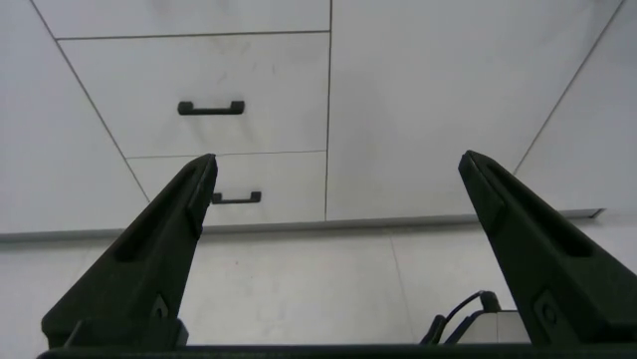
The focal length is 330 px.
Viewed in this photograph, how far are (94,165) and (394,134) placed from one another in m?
0.547

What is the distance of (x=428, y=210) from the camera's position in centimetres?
72.9

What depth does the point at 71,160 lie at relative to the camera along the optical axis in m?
0.590

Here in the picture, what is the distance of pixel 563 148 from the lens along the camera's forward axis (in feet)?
2.035

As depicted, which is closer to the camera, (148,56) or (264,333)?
(148,56)

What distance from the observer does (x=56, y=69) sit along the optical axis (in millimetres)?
473

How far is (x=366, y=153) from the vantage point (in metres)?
0.599

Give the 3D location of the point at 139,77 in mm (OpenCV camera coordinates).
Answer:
(-261, -156, 482)

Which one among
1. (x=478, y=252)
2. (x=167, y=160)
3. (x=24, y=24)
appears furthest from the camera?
(x=478, y=252)

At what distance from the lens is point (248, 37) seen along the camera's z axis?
1.463ft

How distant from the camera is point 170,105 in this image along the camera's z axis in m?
0.515

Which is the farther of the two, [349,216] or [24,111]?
[349,216]

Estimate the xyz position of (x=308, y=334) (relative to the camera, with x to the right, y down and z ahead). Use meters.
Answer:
(-0.017, 0.310, 0.667)

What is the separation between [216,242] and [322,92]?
48.2 centimetres

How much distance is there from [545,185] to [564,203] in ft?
0.333

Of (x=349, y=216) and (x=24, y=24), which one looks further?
(x=349, y=216)

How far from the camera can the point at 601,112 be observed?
1.861 feet

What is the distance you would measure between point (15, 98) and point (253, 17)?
0.397 metres

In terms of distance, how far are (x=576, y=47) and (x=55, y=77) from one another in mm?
771

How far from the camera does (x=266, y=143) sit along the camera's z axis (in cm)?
57.2

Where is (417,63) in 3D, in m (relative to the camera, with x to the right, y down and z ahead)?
(0.149, -0.176, 0.482)

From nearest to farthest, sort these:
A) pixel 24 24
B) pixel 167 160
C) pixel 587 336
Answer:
pixel 587 336 → pixel 24 24 → pixel 167 160

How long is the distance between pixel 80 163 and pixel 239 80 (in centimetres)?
35.2
